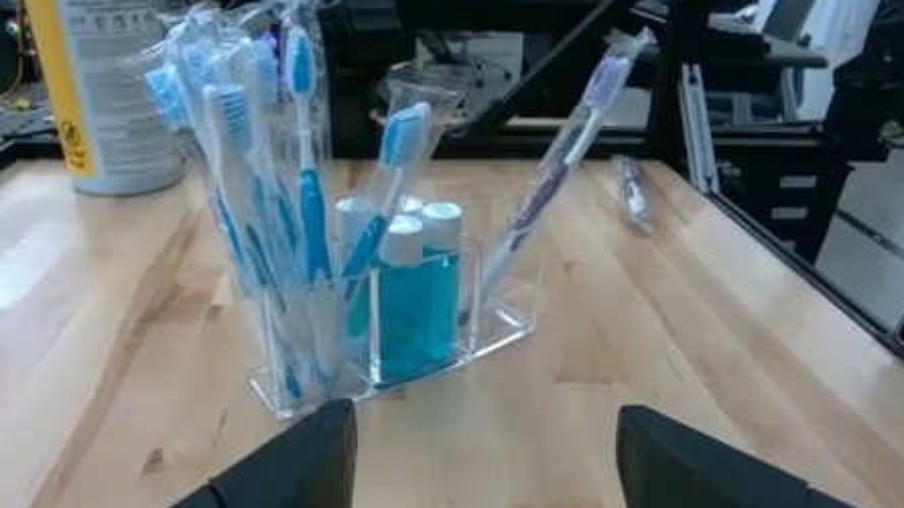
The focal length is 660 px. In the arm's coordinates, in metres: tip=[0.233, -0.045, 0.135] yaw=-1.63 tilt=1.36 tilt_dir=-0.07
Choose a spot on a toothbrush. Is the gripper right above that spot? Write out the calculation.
Toothbrush: at (610, 76)
Where the gripper would land: below the picture
Error right in the picture ~ 0.101 m
Error up in the picture ~ 0.335 m
Picture right, in the arm's axes = (cos(yaw), sin(yaw)) = (cos(-1.63), sin(-1.63)) = (-0.059, -0.998)
Picture up, in the arm's axes = (-sin(yaw), cos(yaw)) = (0.998, -0.059)
Move = error right * picture right + error up * picture up = 0.101 * (-0.059, -0.998) + 0.335 * (0.998, -0.059) = (0.328, -0.121) m
Goal = tip + move = (0.233, -0.045) + (0.328, -0.121) = (0.561, -0.166) m
Distance to move = sqrt(0.328**2 + (-0.121)**2) = 0.350 m
Lined up (within 0.02 m)? 0.350 >= 0.02, so no
